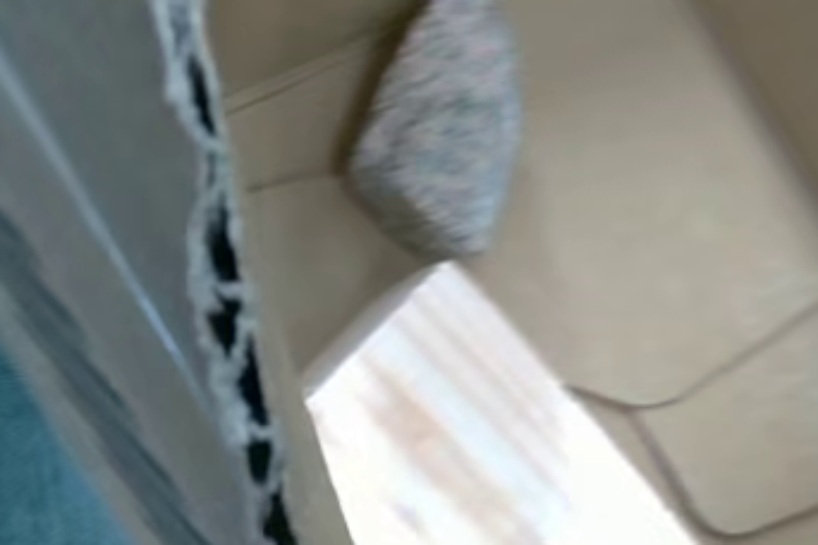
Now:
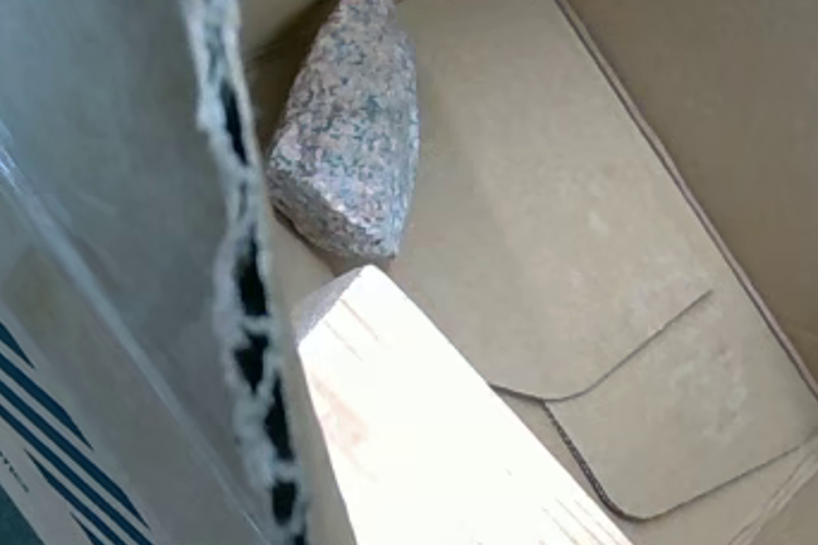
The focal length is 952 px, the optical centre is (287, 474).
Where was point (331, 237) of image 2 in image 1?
[415, 232]
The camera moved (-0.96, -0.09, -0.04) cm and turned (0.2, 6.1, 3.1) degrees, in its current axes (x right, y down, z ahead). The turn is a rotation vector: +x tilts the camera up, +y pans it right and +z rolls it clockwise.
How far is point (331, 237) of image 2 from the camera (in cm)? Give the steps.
In image 1: (415, 232)
Lens distortion: small
Corrected for the turn = (415, 232) rotated by (-0.2, -6.1, -3.1) degrees = (300, 234)
Parallax in x = 300 - 331 = -31 px
Pixels from centre = 300 - 287 = 13 px
Depth = (focal length × move right - pixels from centre × move ahead) / parallax = (952 × (-0.96) - 13 × (-0.04)) / (-31) = (-913.92 - (-0.52)) / (-31) = -913.4 / (-31) = 29.5 cm
